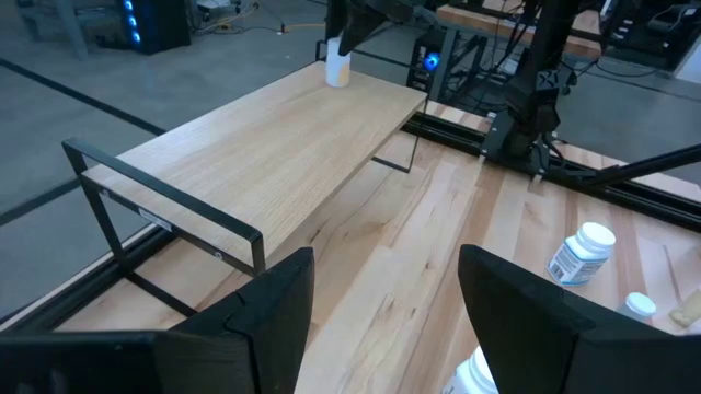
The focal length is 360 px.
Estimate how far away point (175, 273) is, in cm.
42.0
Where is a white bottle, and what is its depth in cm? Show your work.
Position in the image: (583, 253)
Edge pixels: (565, 240), (598, 269)
Apparent size = sqrt((598 - 565)**2 + (269 - 240)**2) = 44 px
True size ~ 5.4 cm
Distance from the camera = focal length * true size / apparent size = 360 * 5.4 / 44 = 44.2 cm
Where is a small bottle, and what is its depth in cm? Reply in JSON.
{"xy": [639, 308], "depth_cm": 38.4}
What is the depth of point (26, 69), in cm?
271.7
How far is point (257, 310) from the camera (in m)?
0.066
